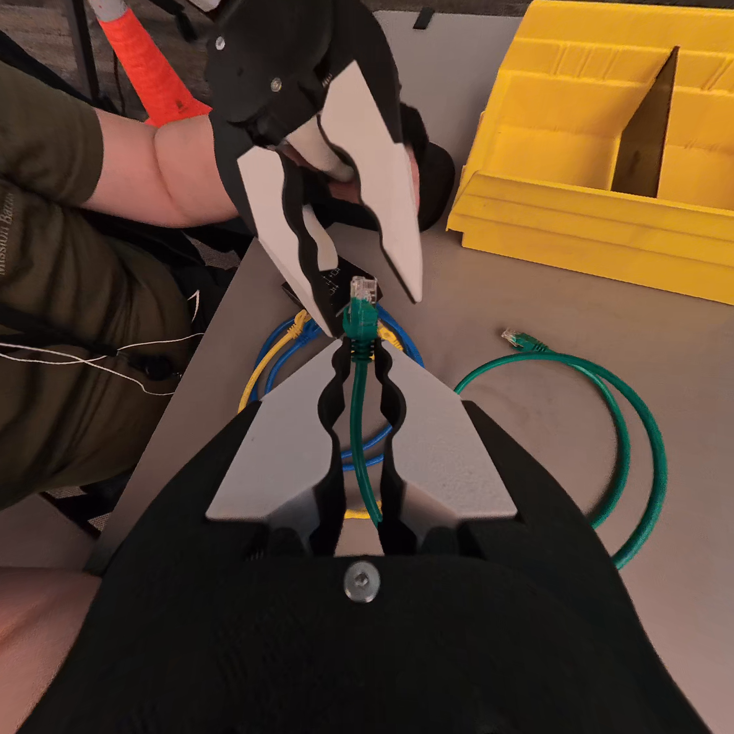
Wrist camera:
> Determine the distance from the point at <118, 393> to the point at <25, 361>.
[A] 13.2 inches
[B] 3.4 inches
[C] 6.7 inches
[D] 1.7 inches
B
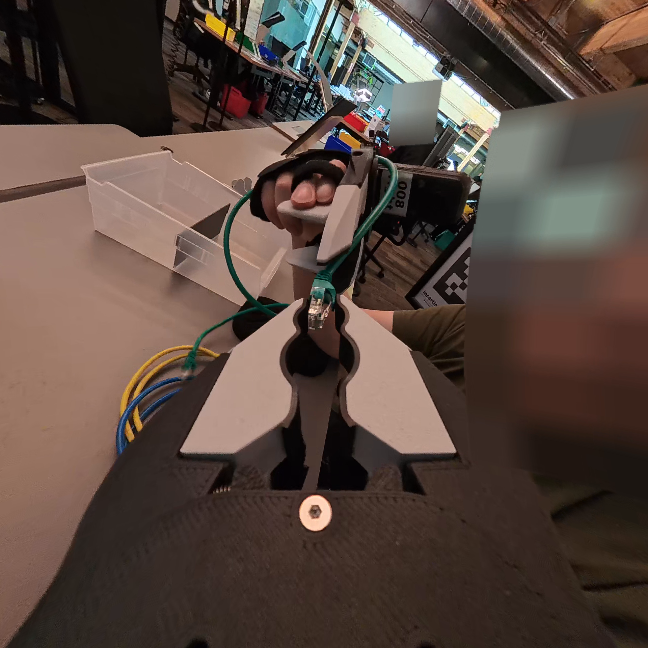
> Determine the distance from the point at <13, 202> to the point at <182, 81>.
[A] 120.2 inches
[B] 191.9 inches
B
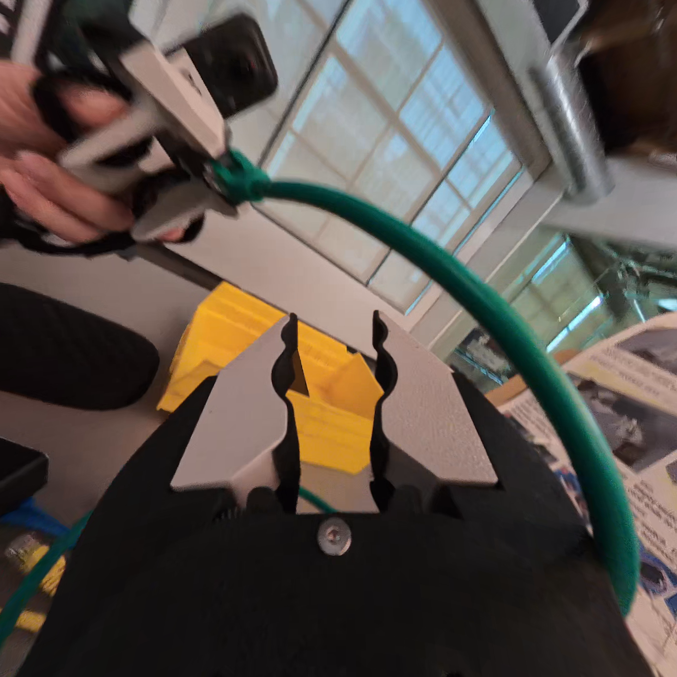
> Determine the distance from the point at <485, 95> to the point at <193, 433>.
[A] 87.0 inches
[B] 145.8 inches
B
